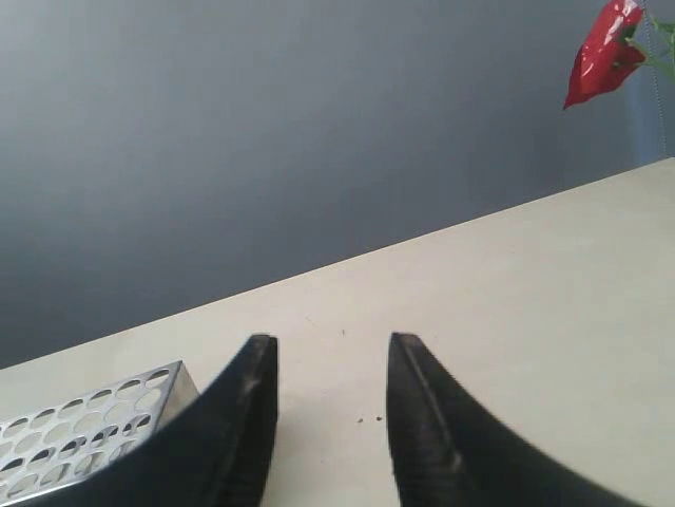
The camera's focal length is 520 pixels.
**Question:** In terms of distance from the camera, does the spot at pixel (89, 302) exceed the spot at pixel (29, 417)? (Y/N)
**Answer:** Y.

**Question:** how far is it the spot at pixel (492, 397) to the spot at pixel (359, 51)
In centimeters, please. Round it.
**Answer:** The distance separating the spot at pixel (492, 397) and the spot at pixel (359, 51) is roughly 63 centimetres.

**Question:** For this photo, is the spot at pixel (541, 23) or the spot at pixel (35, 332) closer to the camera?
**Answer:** Of the spot at pixel (35, 332) and the spot at pixel (541, 23), the one nearer the lens is the spot at pixel (541, 23).

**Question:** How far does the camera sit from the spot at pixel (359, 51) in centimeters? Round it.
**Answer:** The camera is separated from the spot at pixel (359, 51) by 86 centimetres.

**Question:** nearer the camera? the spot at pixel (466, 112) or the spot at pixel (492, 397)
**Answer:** Of the spot at pixel (466, 112) and the spot at pixel (492, 397), the lower depth value goes to the spot at pixel (492, 397).

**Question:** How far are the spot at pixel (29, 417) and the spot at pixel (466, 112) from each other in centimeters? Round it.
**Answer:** Between the spot at pixel (29, 417) and the spot at pixel (466, 112), the distance is 76 centimetres.

